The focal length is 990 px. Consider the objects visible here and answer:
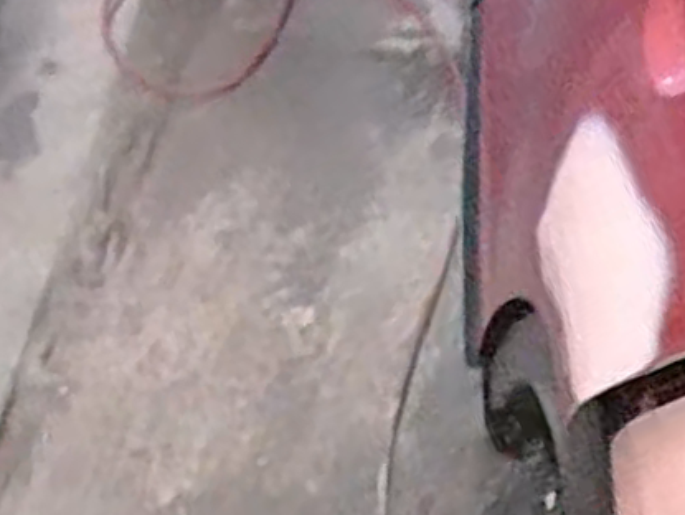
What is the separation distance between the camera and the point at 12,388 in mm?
1611

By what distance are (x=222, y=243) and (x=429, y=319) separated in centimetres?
40.6

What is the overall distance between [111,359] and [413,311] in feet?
1.775

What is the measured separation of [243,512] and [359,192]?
68.8 cm

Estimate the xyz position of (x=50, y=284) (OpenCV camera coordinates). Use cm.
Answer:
(-50.9, 4.8, 171.4)

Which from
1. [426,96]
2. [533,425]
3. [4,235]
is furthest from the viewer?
[426,96]

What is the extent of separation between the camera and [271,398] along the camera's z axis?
164.7 cm

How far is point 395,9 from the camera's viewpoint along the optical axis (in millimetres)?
2263

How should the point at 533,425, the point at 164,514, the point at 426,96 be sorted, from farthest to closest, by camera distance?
1. the point at 426,96
2. the point at 164,514
3. the point at 533,425

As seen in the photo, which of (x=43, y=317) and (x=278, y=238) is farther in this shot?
(x=278, y=238)

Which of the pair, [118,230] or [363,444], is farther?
[118,230]

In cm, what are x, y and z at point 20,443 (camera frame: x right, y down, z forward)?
(-51.2, 29.6, 157.3)

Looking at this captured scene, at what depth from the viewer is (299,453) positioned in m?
1.605

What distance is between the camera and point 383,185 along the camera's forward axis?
1.977 meters

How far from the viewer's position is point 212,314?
1752 millimetres

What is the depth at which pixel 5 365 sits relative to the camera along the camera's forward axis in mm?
1628

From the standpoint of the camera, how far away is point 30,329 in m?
1.666

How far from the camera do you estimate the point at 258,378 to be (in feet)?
5.495

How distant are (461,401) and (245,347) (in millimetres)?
378

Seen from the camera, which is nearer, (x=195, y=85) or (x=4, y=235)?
(x=4, y=235)

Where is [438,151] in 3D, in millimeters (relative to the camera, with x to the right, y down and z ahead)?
(197, -219, 2048)

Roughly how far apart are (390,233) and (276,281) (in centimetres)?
23.8

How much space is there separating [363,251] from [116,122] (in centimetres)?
57.6
